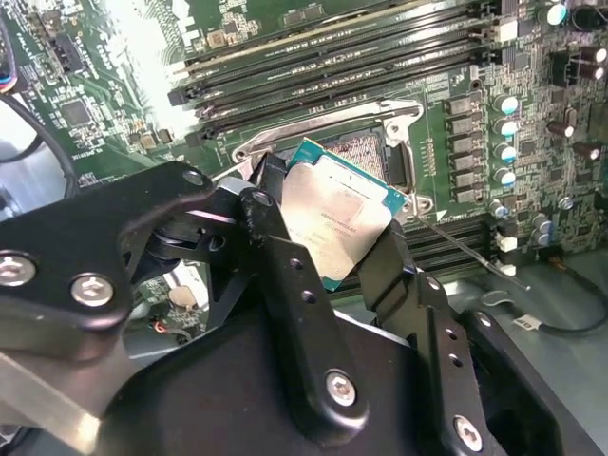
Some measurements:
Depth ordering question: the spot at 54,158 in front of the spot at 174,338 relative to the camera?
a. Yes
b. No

a

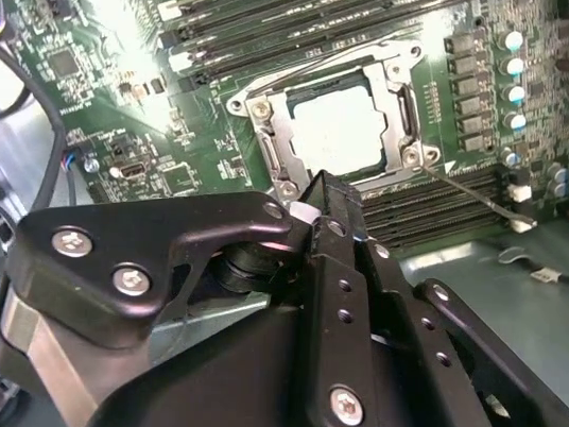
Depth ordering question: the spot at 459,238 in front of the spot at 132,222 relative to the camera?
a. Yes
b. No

b

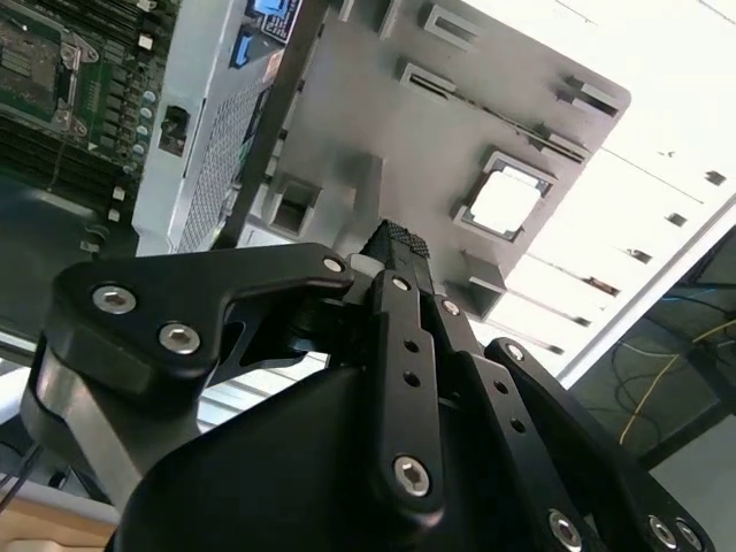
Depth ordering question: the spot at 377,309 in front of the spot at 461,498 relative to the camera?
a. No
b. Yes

a

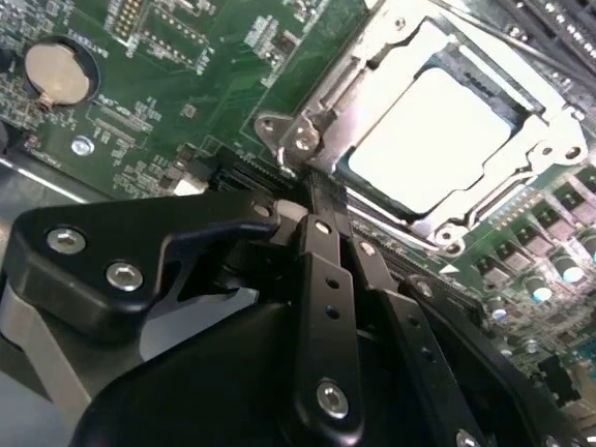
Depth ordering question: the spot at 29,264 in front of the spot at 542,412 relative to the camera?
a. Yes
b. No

a

